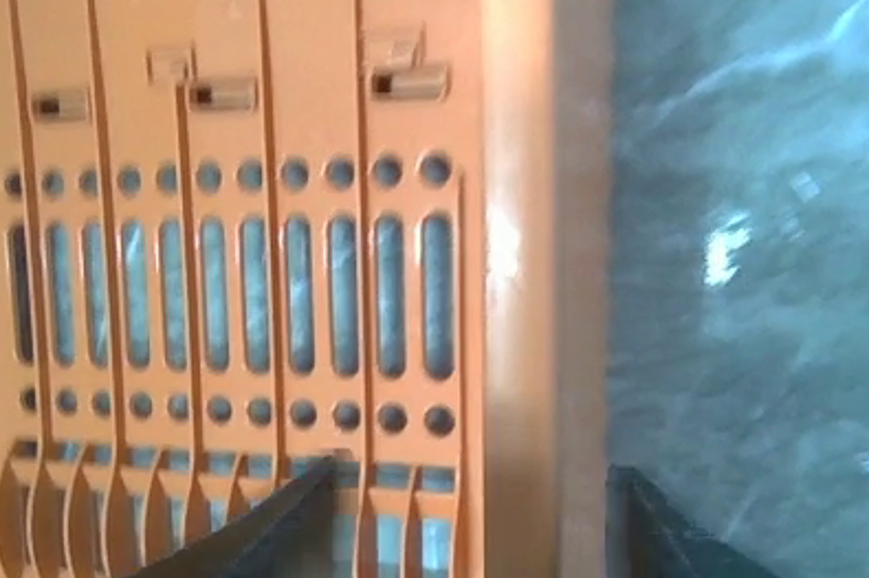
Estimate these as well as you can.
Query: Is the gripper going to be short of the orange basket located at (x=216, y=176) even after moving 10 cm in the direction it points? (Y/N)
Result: Y
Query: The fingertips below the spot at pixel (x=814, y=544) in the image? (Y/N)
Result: N.
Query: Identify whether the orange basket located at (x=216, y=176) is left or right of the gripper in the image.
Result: My answer: left.
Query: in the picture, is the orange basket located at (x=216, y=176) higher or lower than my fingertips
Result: The orange basket located at (x=216, y=176) is higher in the picture.
